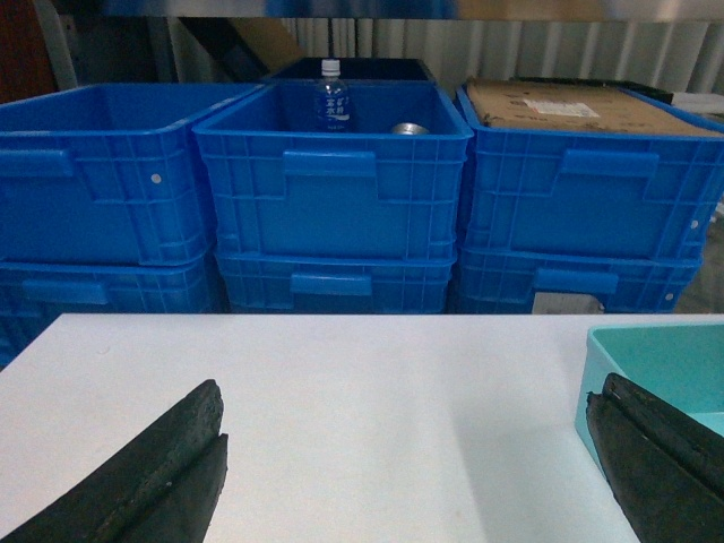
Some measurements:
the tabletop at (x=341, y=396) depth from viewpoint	45 cm
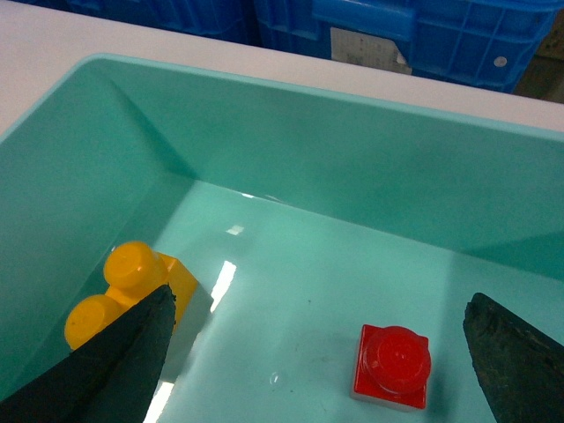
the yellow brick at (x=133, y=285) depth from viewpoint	18 cm
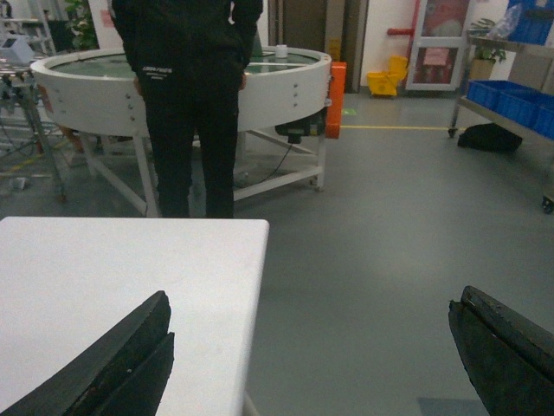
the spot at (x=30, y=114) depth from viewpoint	196 cm
